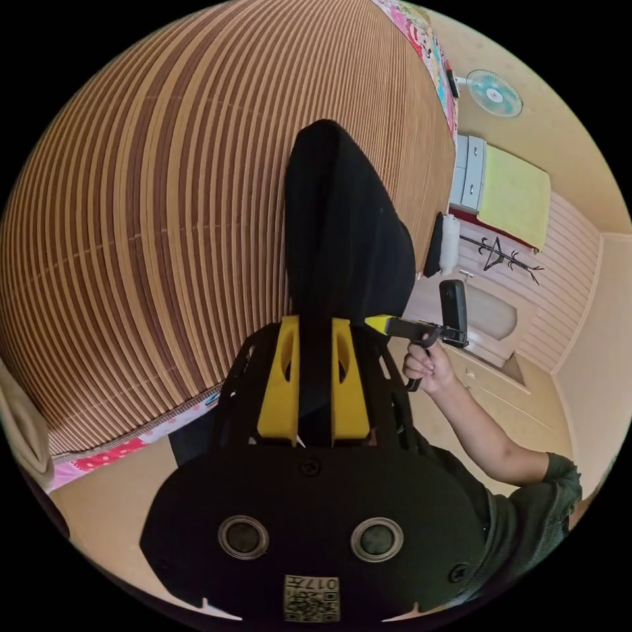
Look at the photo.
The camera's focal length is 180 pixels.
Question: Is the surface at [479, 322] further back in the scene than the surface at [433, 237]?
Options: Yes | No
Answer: Yes

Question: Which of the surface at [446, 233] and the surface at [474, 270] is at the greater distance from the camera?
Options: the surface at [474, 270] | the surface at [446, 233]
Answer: the surface at [474, 270]

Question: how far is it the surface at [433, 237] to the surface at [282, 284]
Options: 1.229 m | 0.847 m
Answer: 0.847 m

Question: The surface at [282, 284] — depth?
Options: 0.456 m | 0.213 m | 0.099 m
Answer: 0.213 m

